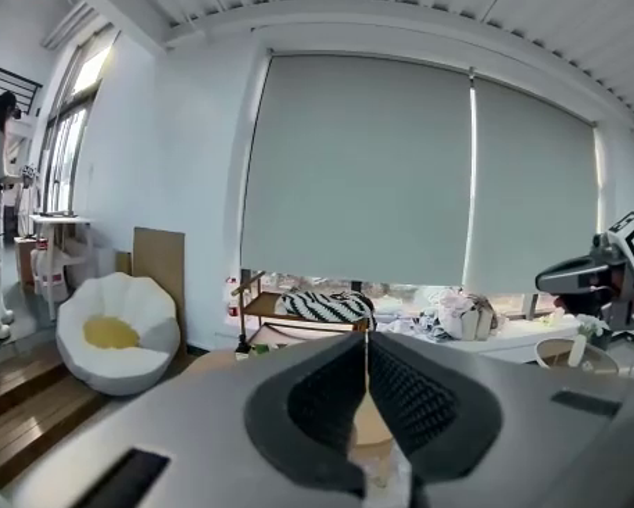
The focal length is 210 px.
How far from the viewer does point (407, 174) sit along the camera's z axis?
1.34m

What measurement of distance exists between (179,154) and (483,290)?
2622 millimetres

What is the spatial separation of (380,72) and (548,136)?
166.6 centimetres

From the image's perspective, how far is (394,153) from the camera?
1.34 m

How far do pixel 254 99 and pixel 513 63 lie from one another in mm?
2194

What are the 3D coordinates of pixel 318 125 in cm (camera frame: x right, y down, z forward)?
(-2.3, -95.7, 142.4)

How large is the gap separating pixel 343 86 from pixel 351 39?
1.368 feet

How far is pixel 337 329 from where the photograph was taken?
1445 mm

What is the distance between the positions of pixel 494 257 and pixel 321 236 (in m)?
1.38

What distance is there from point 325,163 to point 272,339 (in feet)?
4.07

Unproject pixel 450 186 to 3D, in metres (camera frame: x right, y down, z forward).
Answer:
(0.966, -0.494, 1.288)

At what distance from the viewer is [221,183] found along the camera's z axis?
1409 mm

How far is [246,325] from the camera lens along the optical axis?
1.49m

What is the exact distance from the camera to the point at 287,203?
1.55m

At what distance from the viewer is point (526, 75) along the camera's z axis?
0.84m

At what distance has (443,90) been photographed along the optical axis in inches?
46.22

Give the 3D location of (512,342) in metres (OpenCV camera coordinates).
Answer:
(1.482, 0.758, 1.159)

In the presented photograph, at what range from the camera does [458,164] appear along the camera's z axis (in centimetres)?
124.9
